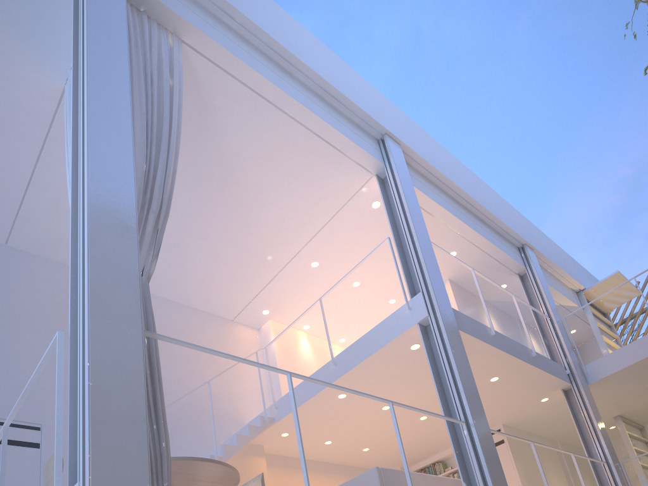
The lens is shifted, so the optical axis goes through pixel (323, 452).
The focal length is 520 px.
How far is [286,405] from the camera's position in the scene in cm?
380

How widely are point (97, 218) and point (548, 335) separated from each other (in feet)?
12.7

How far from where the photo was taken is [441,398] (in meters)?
2.80

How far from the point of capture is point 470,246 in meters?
4.19

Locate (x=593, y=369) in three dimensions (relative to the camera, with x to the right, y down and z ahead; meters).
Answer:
(2.17, -0.67, 4.18)

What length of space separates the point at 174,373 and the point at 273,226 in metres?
1.28

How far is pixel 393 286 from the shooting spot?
14.7 feet

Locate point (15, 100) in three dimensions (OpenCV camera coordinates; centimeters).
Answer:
(-155, -177, 262)

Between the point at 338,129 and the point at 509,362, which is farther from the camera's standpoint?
the point at 509,362

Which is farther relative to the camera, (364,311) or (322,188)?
(364,311)

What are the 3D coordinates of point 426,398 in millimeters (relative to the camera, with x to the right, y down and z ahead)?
(768, -406, 3913)

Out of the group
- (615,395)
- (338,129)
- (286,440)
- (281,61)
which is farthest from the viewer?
(615,395)

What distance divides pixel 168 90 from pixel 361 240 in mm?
1943

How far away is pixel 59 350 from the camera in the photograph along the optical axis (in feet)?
4.83

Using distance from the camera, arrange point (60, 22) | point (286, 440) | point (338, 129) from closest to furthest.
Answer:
point (60, 22) < point (338, 129) < point (286, 440)

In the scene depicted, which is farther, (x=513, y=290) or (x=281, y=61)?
(x=513, y=290)

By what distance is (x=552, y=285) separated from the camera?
491 centimetres

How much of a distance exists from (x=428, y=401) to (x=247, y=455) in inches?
57.6

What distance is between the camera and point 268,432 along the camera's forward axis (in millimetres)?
3998

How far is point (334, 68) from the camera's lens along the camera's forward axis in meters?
3.16

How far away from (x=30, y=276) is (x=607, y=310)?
5.63 m

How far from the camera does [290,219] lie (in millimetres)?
3623

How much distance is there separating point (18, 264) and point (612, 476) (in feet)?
14.4
